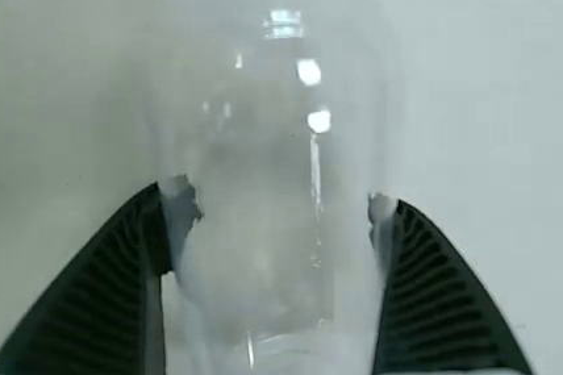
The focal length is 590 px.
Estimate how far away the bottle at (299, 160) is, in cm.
13.7
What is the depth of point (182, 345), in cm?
15.3
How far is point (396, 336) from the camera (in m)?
0.090
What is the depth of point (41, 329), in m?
0.089
